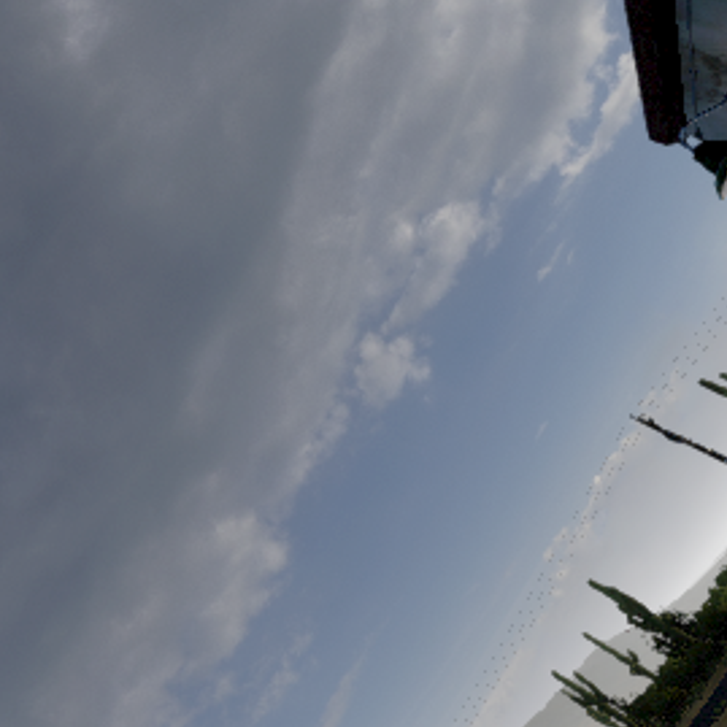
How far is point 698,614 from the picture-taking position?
64998 millimetres

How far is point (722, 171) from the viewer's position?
20.6 feet

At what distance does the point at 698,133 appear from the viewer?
762 centimetres

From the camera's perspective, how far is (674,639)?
214 ft

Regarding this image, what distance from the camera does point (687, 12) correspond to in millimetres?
6065

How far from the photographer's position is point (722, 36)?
20.3 ft

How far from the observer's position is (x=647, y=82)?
7009 millimetres
